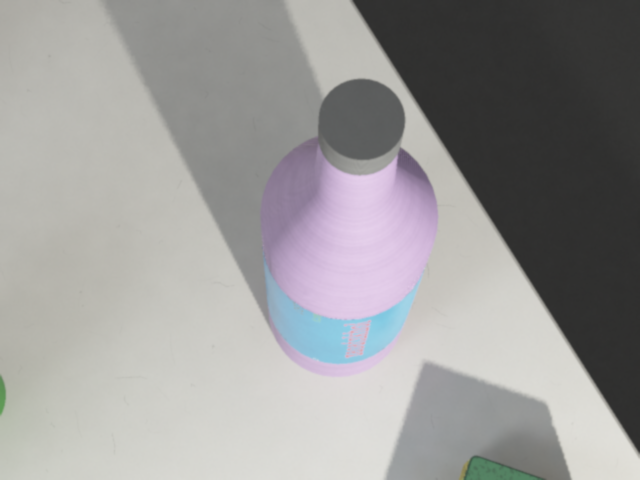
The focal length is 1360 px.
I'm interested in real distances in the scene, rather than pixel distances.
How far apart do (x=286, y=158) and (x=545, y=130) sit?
4.049ft

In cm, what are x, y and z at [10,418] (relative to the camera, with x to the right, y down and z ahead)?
(-16.8, 9.7, 73.8)

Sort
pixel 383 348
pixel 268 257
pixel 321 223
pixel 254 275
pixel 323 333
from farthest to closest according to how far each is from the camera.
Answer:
pixel 254 275 → pixel 383 348 → pixel 323 333 → pixel 268 257 → pixel 321 223

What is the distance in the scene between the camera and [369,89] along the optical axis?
18.52 inches

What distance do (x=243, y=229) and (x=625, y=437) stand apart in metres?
0.241

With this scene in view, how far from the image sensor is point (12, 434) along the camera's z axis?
736 millimetres

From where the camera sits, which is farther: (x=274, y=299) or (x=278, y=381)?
(x=278, y=381)

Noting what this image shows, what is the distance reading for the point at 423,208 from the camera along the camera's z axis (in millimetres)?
561

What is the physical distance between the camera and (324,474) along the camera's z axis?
733 mm

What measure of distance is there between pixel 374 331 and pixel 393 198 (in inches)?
5.00

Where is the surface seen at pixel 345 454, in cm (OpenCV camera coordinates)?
(1.4, 11.6, 73.6)

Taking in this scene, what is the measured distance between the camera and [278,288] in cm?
61.1

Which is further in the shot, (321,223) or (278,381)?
(278,381)

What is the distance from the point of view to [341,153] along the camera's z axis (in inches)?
18.27

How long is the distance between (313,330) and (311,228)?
109 millimetres

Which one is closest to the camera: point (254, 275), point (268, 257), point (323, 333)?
point (268, 257)

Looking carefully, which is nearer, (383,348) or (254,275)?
(383,348)

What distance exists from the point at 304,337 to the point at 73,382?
0.153 meters

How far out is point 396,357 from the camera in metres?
0.751

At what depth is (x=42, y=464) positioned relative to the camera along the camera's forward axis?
2.401ft

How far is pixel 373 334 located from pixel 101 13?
283mm

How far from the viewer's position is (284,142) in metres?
0.783

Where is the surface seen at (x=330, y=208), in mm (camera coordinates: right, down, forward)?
(4, -12, 525)
